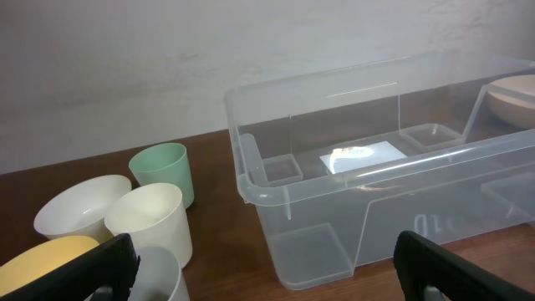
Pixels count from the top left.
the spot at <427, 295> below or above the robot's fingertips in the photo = Below.
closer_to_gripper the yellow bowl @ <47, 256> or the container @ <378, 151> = The yellow bowl.
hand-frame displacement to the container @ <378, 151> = 18 cm right / 13 cm down / 33 cm forward.
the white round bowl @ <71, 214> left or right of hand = Left.
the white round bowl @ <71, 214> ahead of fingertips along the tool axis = 24 cm.
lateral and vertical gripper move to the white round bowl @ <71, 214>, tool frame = 29 cm left / 19 cm down.
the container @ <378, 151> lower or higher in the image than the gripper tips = Higher.
